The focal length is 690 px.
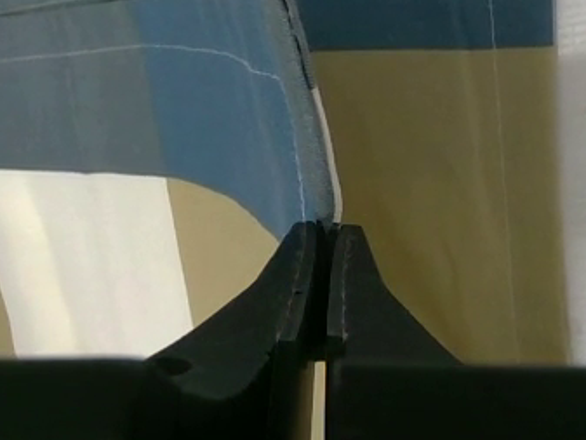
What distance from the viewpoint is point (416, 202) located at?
0.256 meters

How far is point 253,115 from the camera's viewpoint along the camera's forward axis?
0.913ft

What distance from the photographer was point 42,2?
31.9cm

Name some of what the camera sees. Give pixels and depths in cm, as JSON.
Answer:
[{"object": "cloth", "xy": [133, 70], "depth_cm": 30.4}]

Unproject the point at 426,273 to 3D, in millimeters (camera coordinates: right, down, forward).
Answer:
(52, 21, 263)

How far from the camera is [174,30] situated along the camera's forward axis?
28.6cm

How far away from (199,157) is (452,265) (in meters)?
0.119

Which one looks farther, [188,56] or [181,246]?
[181,246]

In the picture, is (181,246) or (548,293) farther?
(181,246)

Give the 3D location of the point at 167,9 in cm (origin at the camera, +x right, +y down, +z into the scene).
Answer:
(-5.2, -8.8, 28.3)

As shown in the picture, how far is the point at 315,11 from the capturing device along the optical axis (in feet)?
0.821

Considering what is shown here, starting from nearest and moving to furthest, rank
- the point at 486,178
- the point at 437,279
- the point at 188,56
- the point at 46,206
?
the point at 486,178, the point at 437,279, the point at 188,56, the point at 46,206

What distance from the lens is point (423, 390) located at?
1.30 inches

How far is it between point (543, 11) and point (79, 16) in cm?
20.4

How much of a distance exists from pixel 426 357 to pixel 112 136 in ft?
0.883

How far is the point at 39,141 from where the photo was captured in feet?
1.148

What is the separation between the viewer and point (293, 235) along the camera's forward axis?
5.39 inches

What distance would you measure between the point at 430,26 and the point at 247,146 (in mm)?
93
